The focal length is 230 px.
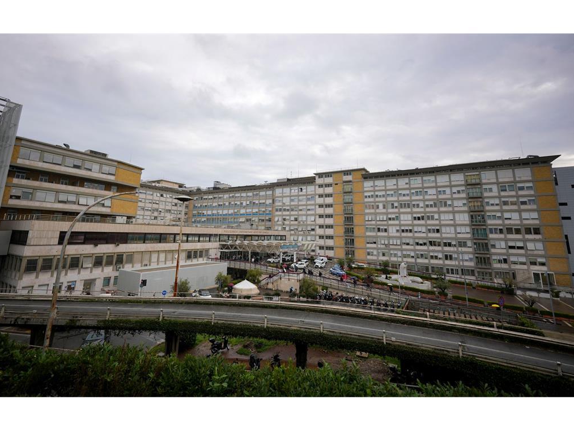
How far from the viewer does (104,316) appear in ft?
42.3

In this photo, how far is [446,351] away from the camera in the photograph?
1090cm

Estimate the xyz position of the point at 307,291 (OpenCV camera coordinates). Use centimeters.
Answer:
(238, 919, 2806)

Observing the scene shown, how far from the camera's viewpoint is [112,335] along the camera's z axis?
64.1 ft

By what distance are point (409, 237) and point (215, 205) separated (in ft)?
191

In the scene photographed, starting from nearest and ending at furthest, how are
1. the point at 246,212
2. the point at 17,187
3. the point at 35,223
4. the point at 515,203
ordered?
the point at 35,223, the point at 17,187, the point at 515,203, the point at 246,212

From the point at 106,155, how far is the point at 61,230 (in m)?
14.0

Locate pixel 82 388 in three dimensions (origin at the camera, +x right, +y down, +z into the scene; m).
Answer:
(-4.85, 4.08, 5.21)

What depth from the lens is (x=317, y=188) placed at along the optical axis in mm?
63865

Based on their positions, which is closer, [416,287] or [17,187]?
[17,187]

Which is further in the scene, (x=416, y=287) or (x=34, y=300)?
(x=416, y=287)

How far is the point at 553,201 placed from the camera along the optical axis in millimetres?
43065

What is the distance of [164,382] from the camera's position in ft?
18.1

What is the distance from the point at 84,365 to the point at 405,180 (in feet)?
197

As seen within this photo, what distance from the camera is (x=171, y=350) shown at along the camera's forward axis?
1313 centimetres

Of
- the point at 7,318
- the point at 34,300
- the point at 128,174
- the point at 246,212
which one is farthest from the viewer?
the point at 246,212

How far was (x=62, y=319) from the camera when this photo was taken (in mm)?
12317

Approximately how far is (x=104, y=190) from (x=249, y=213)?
44403mm

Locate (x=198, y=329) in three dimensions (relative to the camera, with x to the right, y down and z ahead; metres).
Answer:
(-4.92, 6.33, 12.56)

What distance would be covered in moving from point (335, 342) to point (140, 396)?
8.97 metres

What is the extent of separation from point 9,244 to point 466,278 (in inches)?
2558

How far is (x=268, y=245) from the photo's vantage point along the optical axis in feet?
131
